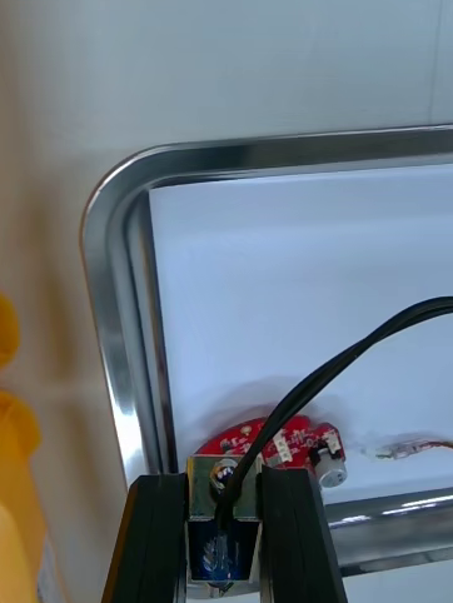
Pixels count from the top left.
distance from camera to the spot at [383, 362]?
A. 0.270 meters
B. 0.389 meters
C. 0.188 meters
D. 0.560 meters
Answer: A. 0.270 meters
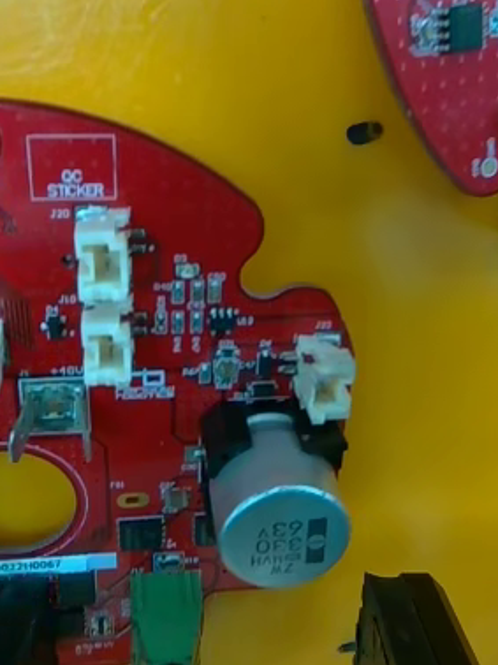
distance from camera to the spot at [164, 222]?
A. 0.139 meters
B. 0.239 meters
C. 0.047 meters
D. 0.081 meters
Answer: D. 0.081 meters
